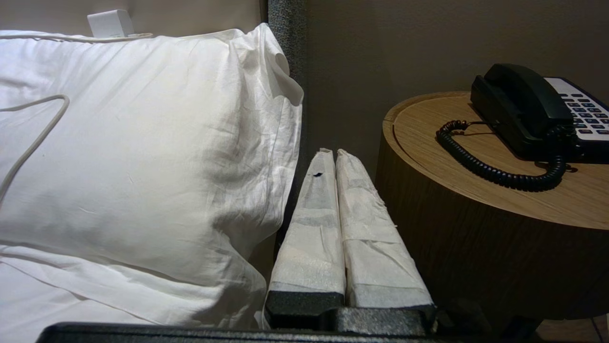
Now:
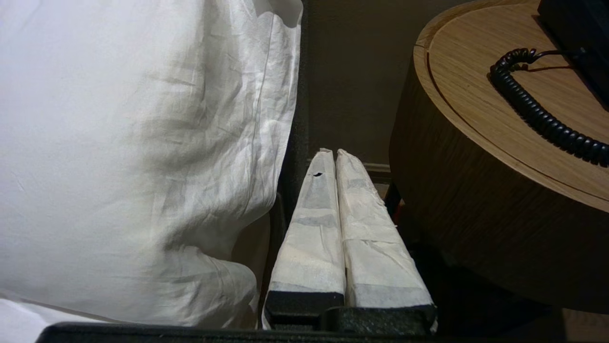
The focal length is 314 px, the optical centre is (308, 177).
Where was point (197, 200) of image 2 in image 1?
[232, 203]
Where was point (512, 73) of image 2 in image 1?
[452, 136]
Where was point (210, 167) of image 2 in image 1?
[240, 186]
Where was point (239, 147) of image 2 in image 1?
[258, 180]
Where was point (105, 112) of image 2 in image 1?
[182, 143]
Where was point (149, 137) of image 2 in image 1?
[206, 159]
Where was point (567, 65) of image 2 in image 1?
[491, 131]
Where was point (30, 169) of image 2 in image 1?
[136, 172]
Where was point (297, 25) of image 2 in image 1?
[299, 105]
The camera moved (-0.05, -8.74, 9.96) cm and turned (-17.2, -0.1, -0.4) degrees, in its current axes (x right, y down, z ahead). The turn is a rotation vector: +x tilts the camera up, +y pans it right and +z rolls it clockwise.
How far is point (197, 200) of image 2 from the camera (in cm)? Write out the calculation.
Same point in image 1: (232, 203)
Lens distortion: small
Without the rotation = (232, 203) rotated by (17.2, 0.1, 0.4) degrees = (231, 107)
Shift in y = 107 - 200 = -93 px
Pixels from centre = 107 - 177 = -70 px
Depth = (focal length * move down - pixels from centre * move ahead) / shift = (314 * (-8.74) - (-70) * 9.96) / (-93) = (-2744.36 - (-697.2)) / (-93) = -2047.16 / (-93) = 22.0 cm
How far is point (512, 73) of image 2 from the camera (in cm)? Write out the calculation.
Same point in image 1: (452, 136)
Lens distortion: small
Without the rotation = (452, 136) rotated by (17.2, 0.1, 0.4) degrees = (466, 34)
Shift in x = 466 - 512 = -46 px
Pixels from centre = 466 - 308 = 158 px
Depth = (focal length * move right - pixels from centre * move ahead) / shift = (314 * (-0.05) - 158 * 9.96) / (-46) = (-15.7 - 1573.68) / (-46) = -1589.38 / (-46) = 34.6 cm
